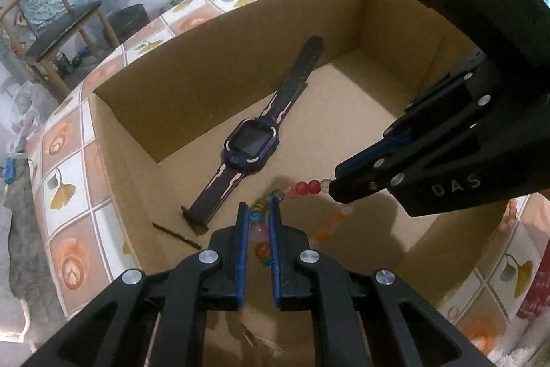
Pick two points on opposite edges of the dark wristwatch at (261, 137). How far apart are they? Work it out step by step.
Actual size ≈ 4.1 cm
Edge pixels: (241, 121), (275, 149)
Apparent size = √((275 − 241)² + (149 − 121)²) = 44 px
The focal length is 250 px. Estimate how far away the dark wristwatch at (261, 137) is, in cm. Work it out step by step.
Distance = focal length × actual size / apparent size = 250 × 4.1 / 44 = 23.3 cm
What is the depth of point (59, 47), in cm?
68.9
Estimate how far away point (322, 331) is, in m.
0.047
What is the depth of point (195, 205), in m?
0.196
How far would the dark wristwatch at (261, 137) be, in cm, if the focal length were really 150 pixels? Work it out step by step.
Distance = focal length × actual size / apparent size = 150 × 4.1 / 44 = 14.0 cm
